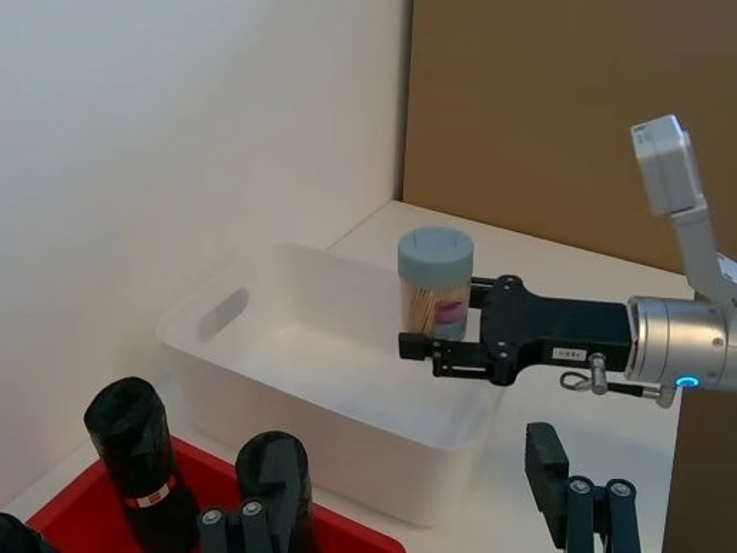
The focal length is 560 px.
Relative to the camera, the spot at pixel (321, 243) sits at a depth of 82.2 cm.
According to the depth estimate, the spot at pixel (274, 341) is 65.1 cm from the camera.
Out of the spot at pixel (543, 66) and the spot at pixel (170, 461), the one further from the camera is the spot at pixel (543, 66).
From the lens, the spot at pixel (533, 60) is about 76.6 cm away.
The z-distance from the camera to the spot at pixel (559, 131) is 78.9 cm.
